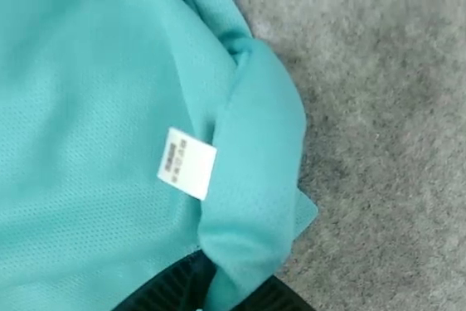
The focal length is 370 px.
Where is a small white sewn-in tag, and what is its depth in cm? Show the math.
Position in the image: (186, 164)
Opposite edges: (180, 190), (193, 137)
Span in the image = √((193 - 180)² + (190 - 137)²) = 55 px
Real span ≈ 1.8 cm
Distance = focal length × real span / span in the image = 370 × 1.8 / 55 = 12.1 cm
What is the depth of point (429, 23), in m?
0.159
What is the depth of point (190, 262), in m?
0.122
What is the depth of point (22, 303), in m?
0.134
